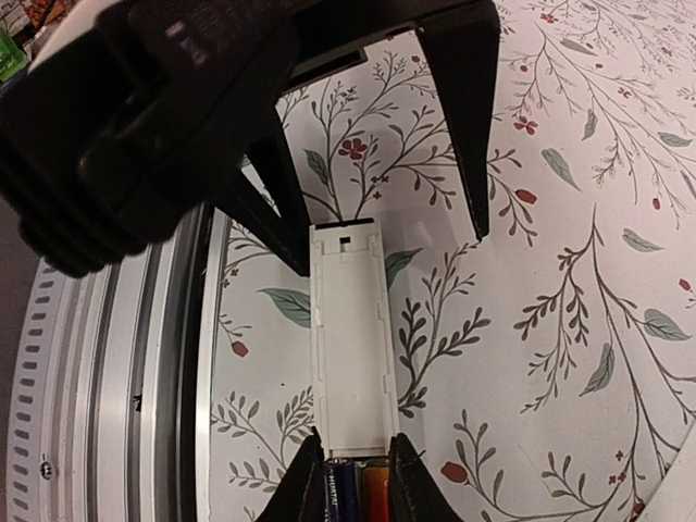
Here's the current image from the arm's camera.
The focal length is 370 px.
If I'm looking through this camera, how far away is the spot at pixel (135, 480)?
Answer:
Along the camera's viewing axis, the spot at pixel (135, 480) is 13.3 cm out.
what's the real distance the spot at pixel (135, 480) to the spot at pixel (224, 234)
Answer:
Taking depth into account, the spot at pixel (135, 480) and the spot at pixel (224, 234) are 13.3 cm apart.
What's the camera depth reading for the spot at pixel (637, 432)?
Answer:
Looking through the camera, the spot at pixel (637, 432) is about 11.2 cm away.
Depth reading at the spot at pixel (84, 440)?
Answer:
Seen from the camera, the spot at pixel (84, 440) lies at a depth of 14.2 cm.
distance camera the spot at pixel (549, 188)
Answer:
The spot at pixel (549, 188) lies at roughly 17.1 cm from the camera.
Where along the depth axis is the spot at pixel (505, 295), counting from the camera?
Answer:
The spot at pixel (505, 295) is at a depth of 15.1 cm.
